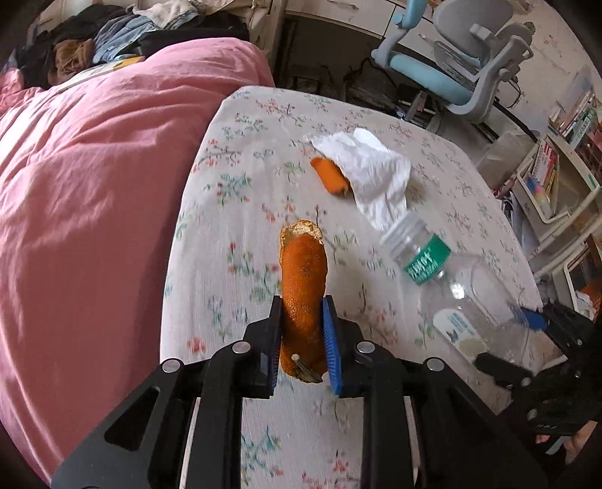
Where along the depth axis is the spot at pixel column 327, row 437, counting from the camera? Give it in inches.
4.0
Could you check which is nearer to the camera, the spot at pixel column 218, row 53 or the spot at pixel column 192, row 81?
spot at pixel column 192, row 81
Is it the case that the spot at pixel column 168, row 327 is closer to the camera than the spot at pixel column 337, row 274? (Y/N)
Y.
